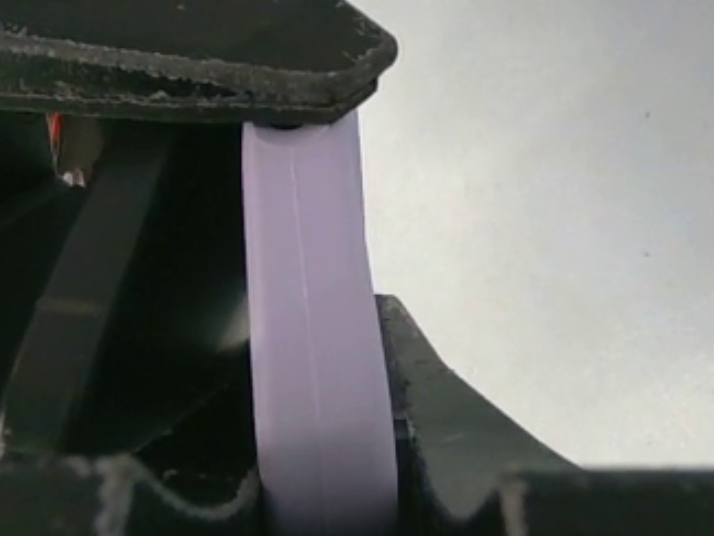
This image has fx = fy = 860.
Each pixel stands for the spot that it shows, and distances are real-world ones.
- distance the spot at pixel [275, 64] to the spot at pixel [550, 370]: 19 centimeters
- the spot at pixel [440, 1]/the spot at pixel [53, 330] farther from lens: the spot at pixel [440, 1]
- distance the spot at pixel [187, 93] to the spot at pixel [53, 330]: 3 centimeters
- the spot at pixel [187, 93] distance to camera: 9 centimeters
- direct distance the spot at pixel [128, 113]–the spot at pixel [440, 1]: 21 centimeters
